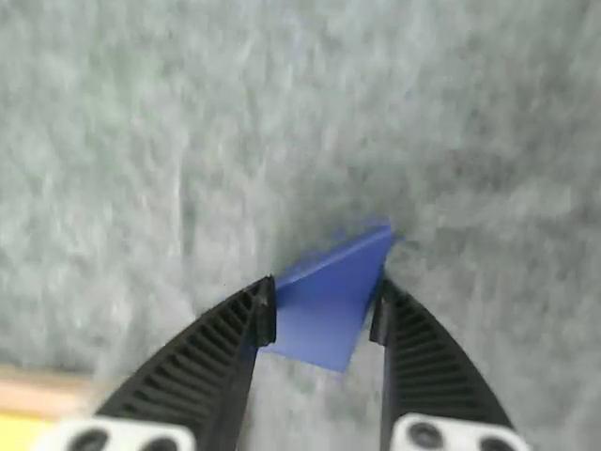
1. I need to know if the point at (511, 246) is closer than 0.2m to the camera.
Yep.
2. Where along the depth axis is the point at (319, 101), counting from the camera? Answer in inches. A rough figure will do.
About 4in.
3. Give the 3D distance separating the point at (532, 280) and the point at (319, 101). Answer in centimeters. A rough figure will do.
Best guess: 8cm.
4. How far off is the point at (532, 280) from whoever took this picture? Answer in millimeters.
Depth: 121mm.
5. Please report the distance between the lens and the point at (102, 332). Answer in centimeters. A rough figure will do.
Around 13cm.
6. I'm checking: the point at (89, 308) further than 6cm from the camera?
Yep.
